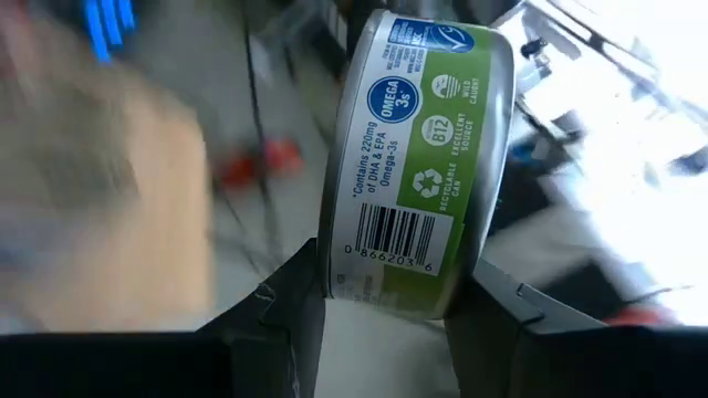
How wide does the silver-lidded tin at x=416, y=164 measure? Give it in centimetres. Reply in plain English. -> The silver-lidded tin at x=416, y=164 measures 4 centimeters across.
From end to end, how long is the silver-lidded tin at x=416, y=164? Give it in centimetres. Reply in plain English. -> The physical length of the silver-lidded tin at x=416, y=164 comes to roughly 7 centimeters.
